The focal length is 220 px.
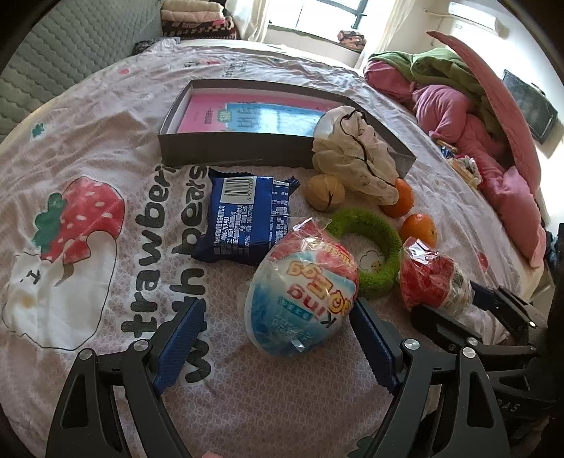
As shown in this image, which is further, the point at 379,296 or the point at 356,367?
the point at 379,296

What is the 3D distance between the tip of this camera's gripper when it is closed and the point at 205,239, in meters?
0.058

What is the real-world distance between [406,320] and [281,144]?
0.182 metres

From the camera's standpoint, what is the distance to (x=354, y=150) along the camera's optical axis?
0.524 feet

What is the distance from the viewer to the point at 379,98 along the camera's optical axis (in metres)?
0.534

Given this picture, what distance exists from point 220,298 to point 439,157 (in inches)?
20.50

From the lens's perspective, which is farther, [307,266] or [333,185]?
[333,185]

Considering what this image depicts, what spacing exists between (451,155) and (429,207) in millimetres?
415

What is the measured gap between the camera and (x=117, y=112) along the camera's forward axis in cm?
21.1

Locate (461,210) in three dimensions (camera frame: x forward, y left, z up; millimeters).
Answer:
(269, -310, 53)

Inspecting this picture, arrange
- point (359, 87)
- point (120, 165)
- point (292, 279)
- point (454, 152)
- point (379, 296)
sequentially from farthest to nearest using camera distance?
1. point (359, 87)
2. point (454, 152)
3. point (120, 165)
4. point (379, 296)
5. point (292, 279)

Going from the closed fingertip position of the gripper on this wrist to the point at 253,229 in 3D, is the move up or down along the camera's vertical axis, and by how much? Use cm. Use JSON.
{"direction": "up", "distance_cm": 4.2}

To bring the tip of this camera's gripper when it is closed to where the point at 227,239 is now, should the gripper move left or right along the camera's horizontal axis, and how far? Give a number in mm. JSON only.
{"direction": "left", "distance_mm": 30}

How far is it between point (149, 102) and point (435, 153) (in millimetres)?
579

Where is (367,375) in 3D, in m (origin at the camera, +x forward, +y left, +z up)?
(0.105, -0.053, -0.081)

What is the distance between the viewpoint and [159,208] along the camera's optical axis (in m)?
0.141

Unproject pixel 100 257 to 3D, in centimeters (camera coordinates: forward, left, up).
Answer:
(10.8, 11.8, -1.0)

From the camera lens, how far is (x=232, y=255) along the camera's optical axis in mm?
133

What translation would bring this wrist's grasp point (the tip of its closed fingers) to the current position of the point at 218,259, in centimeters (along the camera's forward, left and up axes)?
(0.6, 3.9, 2.3)

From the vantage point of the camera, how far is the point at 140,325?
0.097 m

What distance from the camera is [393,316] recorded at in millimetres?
133

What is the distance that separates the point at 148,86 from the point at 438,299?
0.519 meters

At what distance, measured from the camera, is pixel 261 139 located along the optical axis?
7.06 inches

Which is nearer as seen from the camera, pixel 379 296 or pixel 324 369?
pixel 324 369

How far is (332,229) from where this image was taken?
151mm

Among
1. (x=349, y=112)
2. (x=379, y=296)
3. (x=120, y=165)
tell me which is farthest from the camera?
(x=349, y=112)

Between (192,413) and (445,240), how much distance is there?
0.937 feet
